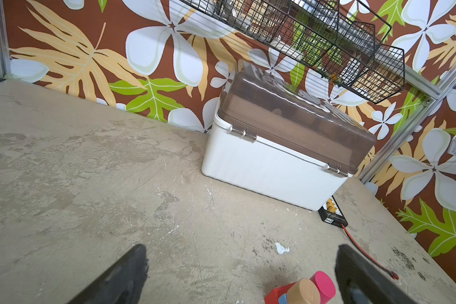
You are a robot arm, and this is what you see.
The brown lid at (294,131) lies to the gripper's right.
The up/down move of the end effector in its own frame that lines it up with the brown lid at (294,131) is 5.3 cm down.
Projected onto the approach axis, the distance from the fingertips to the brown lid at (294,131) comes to 28.2 cm.
